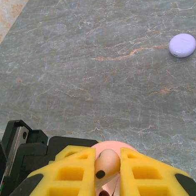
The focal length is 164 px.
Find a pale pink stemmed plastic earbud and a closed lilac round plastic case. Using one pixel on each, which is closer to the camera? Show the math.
Pale pink stemmed plastic earbud: pixel (107, 160), depth: about 8.1 cm
Closed lilac round plastic case: pixel (182, 45), depth: about 31.2 cm
Compare the depths: 8.1 < 31.2
Closer: pale pink stemmed plastic earbud
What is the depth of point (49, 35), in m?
0.47
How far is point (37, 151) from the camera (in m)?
0.12
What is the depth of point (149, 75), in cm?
33.2
